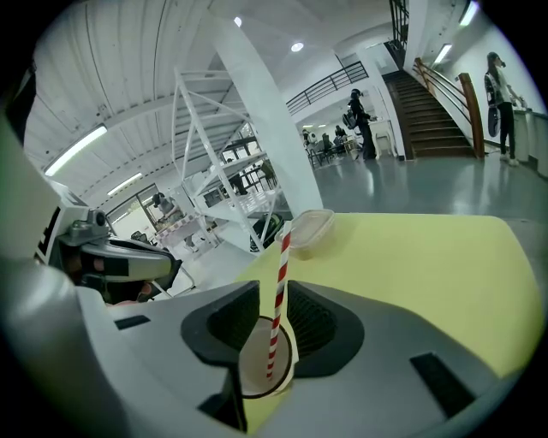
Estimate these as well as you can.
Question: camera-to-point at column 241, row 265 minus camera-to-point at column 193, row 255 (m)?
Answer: -0.93

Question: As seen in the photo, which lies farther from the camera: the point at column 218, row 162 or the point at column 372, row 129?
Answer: point at column 372, row 129

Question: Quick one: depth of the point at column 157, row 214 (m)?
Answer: 3.92

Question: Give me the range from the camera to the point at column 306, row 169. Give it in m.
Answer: 1.08

